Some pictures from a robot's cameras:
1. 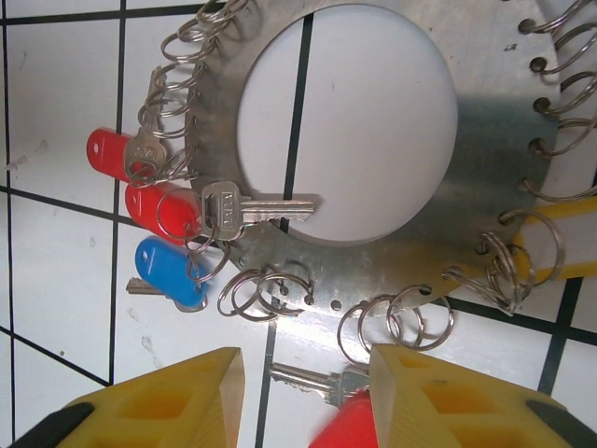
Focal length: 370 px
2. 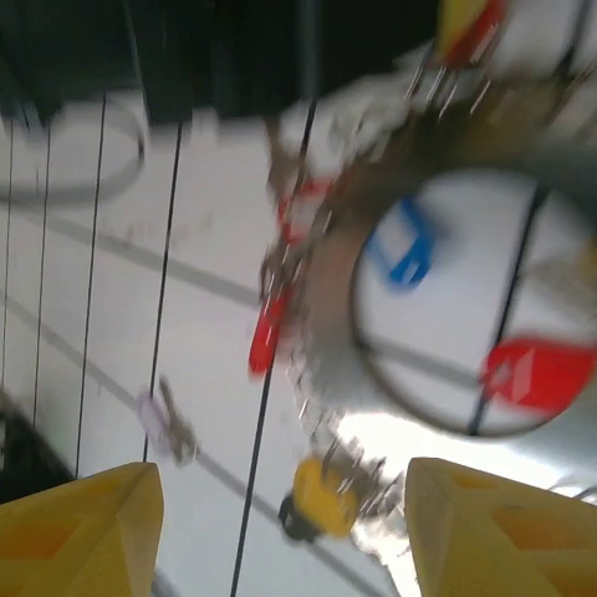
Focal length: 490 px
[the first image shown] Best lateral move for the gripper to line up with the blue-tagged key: left.
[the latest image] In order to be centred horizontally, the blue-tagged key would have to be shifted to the left.
